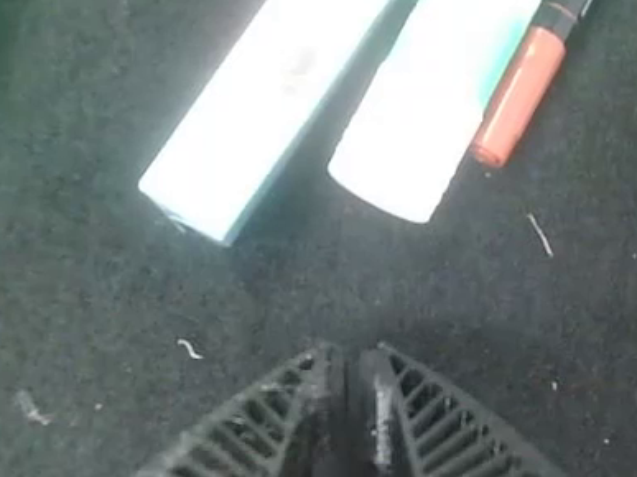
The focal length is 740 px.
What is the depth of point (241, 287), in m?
0.138
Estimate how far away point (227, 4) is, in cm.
14.0
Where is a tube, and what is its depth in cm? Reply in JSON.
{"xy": [445, 58], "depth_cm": 13.1}
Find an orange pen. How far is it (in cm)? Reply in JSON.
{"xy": [560, 25], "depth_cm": 14.4}
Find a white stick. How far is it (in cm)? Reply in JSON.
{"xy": [280, 76], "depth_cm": 12.6}
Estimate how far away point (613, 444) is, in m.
0.149
